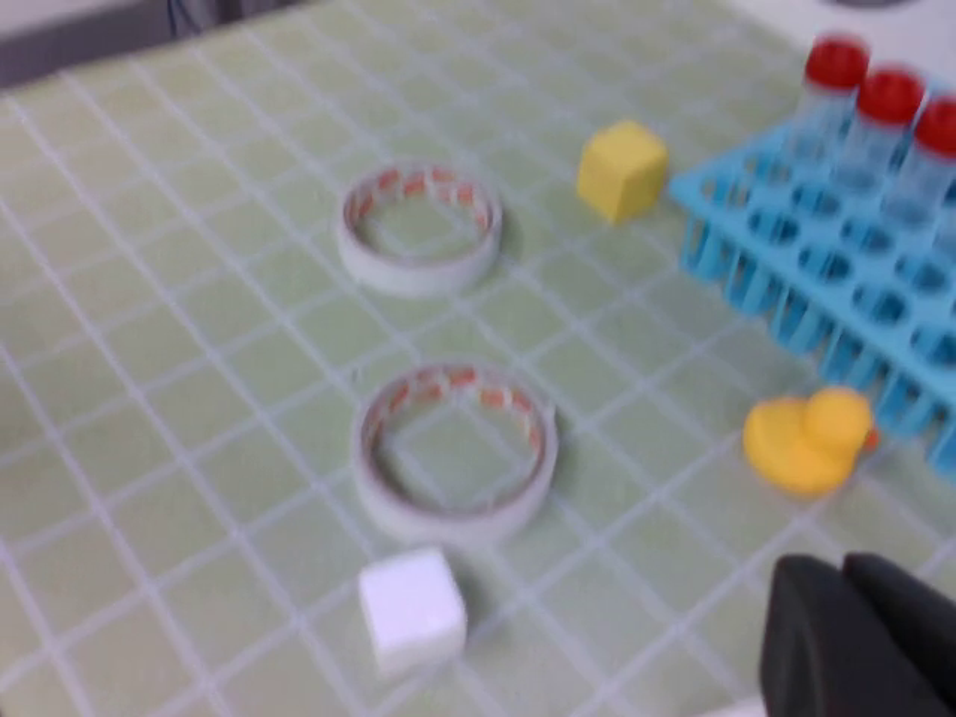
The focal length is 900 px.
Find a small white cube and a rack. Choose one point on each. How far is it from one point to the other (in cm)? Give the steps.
Small white cube: at (411, 604), depth ≈ 36.3 cm
Rack: at (807, 254), depth ≈ 48.9 cm
Difference across the image ≈ 25.8 cm
Depth difference = 48.9 − 36.3 = 12.6 cm
Distance = √(difference across the image² + depth difference²) = √(25.8² + 12.6²) = 28.7 cm
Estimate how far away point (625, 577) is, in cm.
40.4
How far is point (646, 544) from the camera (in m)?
0.416
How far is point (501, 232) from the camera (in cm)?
55.4
